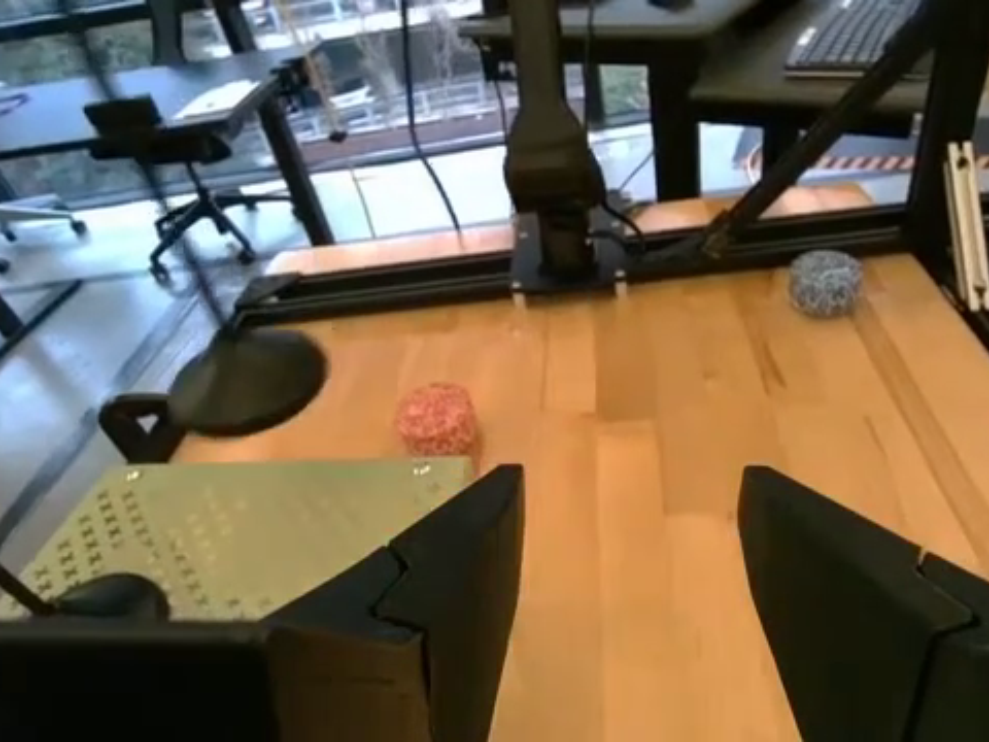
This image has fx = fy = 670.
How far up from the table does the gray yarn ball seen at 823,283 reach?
~4.3cm
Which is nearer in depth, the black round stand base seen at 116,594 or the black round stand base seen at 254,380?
the black round stand base seen at 116,594
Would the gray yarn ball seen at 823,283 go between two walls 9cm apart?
yes
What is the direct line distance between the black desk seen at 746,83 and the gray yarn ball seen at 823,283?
~47.0cm
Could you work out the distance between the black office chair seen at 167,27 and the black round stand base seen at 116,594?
~330.0cm
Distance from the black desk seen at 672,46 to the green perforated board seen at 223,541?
~88.7cm
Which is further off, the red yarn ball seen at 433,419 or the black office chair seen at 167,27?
the black office chair
